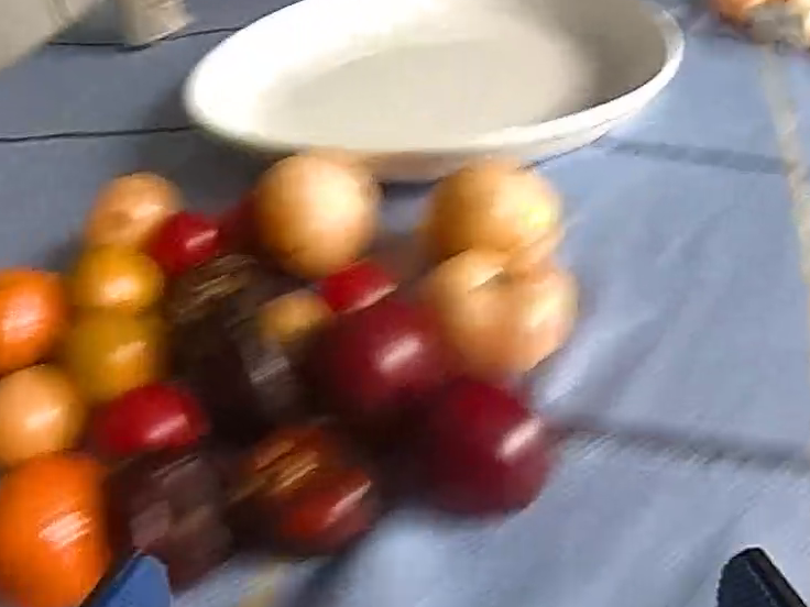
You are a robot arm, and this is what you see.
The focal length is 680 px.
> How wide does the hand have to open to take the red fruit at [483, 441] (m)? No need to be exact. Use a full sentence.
The breadth of the red fruit at [483, 441] is about 0.04 m.
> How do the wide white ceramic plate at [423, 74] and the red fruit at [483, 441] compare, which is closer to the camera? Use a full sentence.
For the wide white ceramic plate at [423, 74] versus the red fruit at [483, 441], closer to the camera is the red fruit.
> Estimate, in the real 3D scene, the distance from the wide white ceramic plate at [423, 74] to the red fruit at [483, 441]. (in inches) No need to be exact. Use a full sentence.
distance from the wide white ceramic plate at [423, 74] to the red fruit at [483, 441] is roughly 11 in
